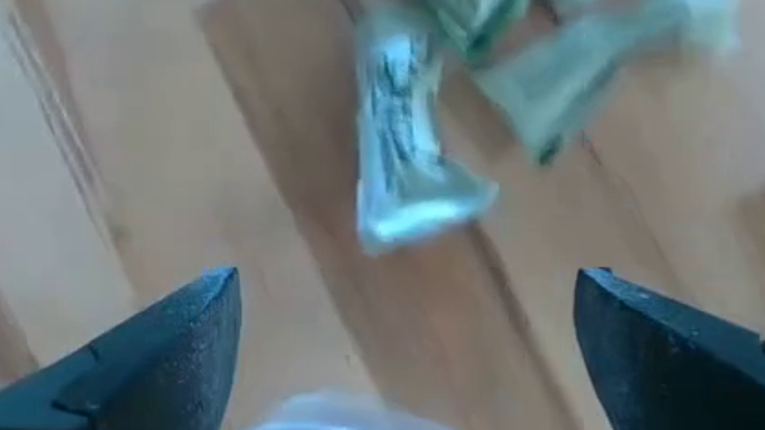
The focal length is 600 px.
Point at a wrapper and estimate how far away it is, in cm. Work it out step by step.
Location: (420, 194)
Edge pixels: (357, 41), (436, 232)
Size in the image = sqrt((436 - 357)**2 + (232 - 41)**2) = 207 px
Real size ~ 5.1 cm
Distance = focal length * real size / size in the image = 600 * 5.1 / 207 = 14.8 cm
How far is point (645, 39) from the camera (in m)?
0.140
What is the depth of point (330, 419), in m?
0.162
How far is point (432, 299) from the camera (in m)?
0.155
